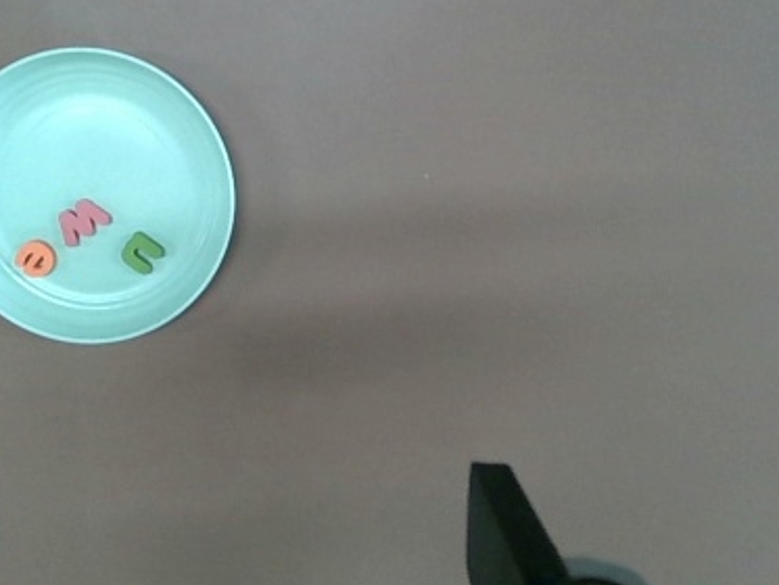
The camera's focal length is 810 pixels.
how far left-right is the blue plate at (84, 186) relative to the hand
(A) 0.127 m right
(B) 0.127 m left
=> B
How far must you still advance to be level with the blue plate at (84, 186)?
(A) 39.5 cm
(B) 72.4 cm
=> A
